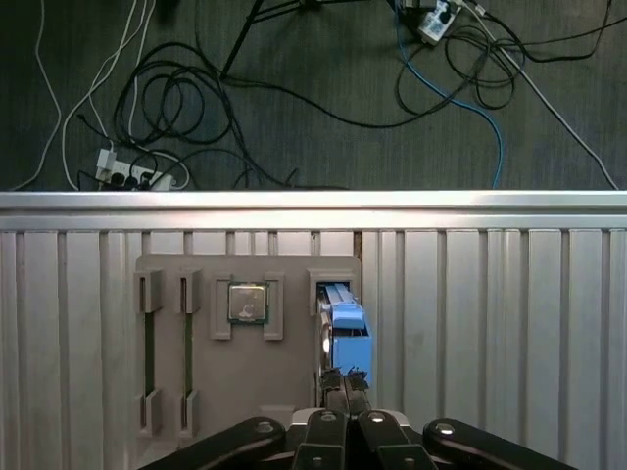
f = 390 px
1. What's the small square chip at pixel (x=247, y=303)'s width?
3.4 centimeters.
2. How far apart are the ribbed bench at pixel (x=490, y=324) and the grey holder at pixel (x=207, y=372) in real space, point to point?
27.0 centimeters.
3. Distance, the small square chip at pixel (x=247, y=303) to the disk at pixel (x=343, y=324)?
16.0 centimeters.
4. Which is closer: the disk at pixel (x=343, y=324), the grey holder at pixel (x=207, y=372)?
The disk.
